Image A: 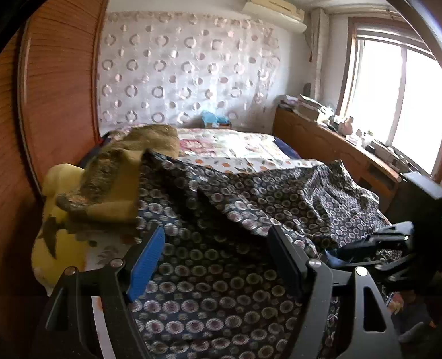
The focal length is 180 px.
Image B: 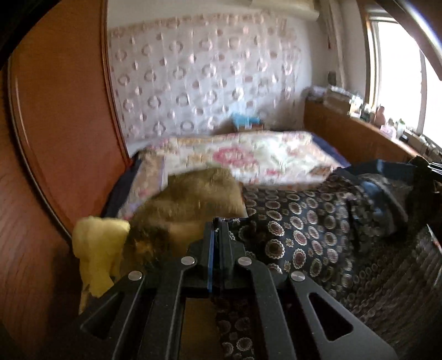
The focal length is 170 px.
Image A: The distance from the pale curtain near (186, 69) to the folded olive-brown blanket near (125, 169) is 76.0 inches.
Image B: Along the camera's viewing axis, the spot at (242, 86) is 67.5 inches out.
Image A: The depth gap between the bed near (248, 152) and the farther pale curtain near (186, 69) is 19.7 inches.
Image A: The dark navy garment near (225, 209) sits 8.4 inches from the camera.
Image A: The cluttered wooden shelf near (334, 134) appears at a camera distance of 56.6 inches.
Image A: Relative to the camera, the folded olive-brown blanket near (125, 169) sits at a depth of 10.4 inches.
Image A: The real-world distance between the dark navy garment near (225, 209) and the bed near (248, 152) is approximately 41.2 inches.
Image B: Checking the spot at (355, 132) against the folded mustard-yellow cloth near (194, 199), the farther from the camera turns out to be the spot at (355, 132).
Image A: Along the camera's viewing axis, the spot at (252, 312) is 5.7 inches out.
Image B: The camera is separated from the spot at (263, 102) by 72.6 inches.
